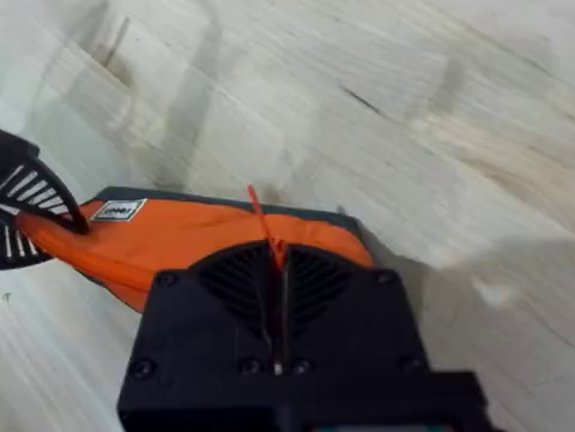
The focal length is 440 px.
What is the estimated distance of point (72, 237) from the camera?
0.848 ft

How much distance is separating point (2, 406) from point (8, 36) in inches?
13.81

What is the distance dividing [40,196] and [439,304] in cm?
24.8

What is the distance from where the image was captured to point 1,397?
15.30 inches

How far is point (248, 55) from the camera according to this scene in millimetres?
310

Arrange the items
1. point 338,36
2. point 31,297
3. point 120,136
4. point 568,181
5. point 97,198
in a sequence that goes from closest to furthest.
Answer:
point 568,181, point 338,36, point 97,198, point 120,136, point 31,297

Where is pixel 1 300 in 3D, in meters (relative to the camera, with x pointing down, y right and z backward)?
(0.078, -0.265, -0.398)

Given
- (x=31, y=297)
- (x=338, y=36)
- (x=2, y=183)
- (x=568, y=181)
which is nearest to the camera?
(x=568, y=181)

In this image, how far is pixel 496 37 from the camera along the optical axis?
24.7 centimetres

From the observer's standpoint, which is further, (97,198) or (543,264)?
(97,198)

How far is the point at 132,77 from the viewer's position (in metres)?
0.353

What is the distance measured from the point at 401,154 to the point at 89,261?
18.7cm

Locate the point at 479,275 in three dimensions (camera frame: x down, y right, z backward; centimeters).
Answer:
(3.2, 10.4, -24.1)

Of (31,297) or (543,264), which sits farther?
(31,297)

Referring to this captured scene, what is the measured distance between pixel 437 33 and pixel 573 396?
8.16 inches

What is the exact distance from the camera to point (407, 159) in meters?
0.261

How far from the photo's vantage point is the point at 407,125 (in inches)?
10.34

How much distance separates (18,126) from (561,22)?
43.5 centimetres

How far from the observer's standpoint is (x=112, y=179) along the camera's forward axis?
0.354 m

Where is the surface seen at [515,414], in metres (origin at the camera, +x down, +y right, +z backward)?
(0.102, 0.117, -0.230)

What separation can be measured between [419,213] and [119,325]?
0.241 meters

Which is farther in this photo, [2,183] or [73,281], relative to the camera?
[73,281]

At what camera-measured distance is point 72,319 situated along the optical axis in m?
0.360
